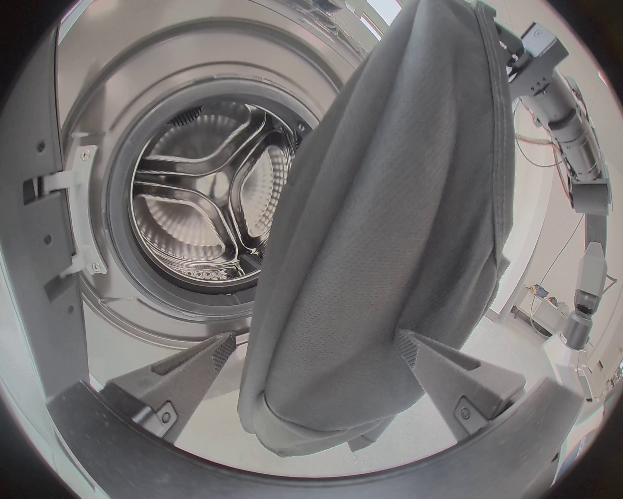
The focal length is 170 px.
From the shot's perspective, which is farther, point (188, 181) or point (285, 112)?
point (188, 181)

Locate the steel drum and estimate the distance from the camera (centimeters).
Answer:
(201, 195), 36.9 centimeters

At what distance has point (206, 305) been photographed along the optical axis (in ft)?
0.705

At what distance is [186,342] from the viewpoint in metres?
0.202

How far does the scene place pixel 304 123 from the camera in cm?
18.4

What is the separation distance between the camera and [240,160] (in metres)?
0.395

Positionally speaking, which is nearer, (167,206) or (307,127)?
(307,127)

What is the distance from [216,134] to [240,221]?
24.7 centimetres

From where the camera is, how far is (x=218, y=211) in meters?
0.416

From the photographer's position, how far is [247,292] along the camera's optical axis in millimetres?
291

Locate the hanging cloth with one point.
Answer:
(389, 228)

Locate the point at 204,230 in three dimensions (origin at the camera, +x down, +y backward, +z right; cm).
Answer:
(-5.4, -42.1, -29.6)

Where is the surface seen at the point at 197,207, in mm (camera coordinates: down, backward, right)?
(-110, -381, -295)

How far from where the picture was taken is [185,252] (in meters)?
0.397

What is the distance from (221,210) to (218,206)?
0.54 inches

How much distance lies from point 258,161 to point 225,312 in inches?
15.85

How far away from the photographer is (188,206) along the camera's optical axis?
366 millimetres

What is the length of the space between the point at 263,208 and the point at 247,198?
6.9cm

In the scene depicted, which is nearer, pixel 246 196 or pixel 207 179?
pixel 207 179
